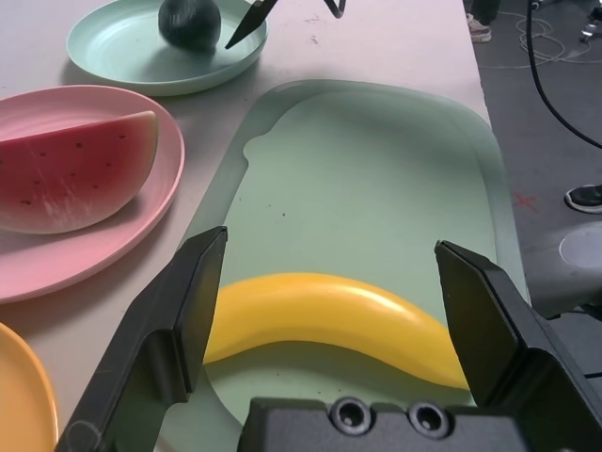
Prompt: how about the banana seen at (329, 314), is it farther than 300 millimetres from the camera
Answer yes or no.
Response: No

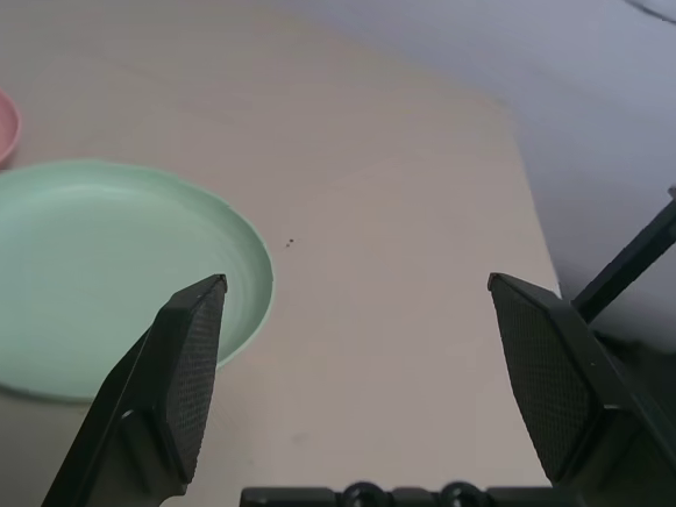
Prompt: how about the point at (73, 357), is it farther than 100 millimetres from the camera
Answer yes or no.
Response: Yes

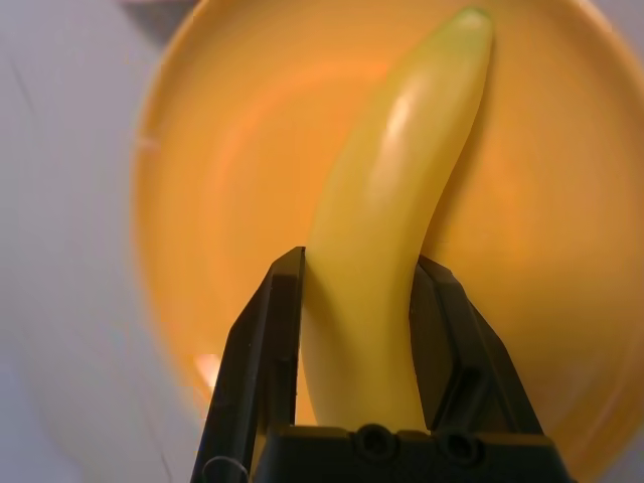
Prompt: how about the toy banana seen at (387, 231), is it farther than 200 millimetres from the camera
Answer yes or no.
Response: No

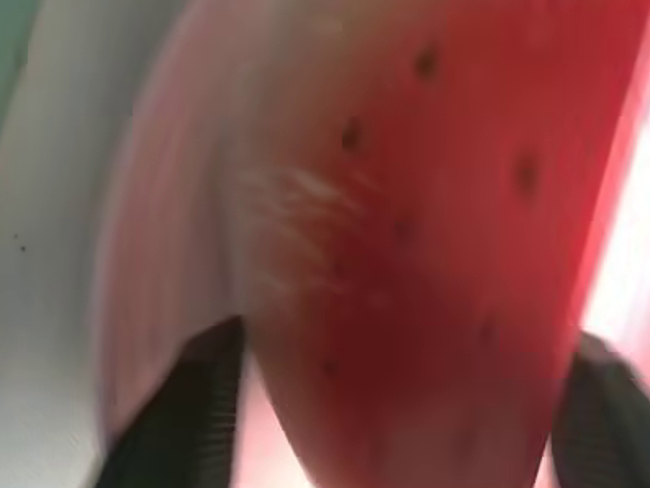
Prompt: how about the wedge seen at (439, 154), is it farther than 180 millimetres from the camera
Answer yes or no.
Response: No

